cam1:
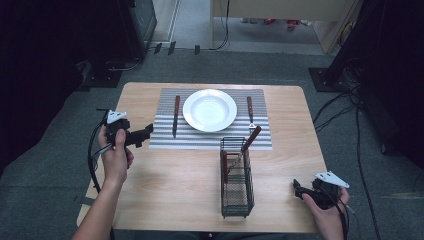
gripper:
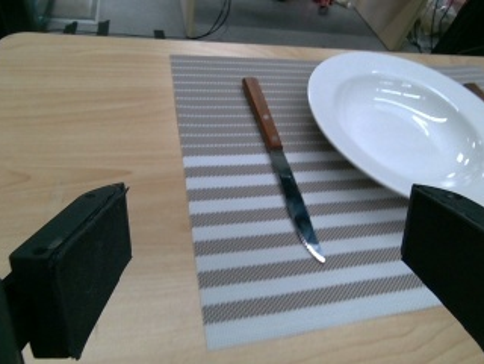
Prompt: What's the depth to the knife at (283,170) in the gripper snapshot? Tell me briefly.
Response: About 11.4 inches from the camera.

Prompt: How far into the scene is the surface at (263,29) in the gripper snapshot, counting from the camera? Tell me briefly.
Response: Looks like 73.9 inches.

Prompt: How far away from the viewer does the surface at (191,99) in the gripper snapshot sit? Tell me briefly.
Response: About 13.0 inches from the camera.

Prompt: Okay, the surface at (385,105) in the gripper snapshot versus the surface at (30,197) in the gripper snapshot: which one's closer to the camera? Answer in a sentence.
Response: It looks like the surface at (30,197) in the gripper snapshot is nearer.

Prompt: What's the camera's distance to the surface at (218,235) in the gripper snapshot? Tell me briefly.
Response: Estimated at 9.6 inches.

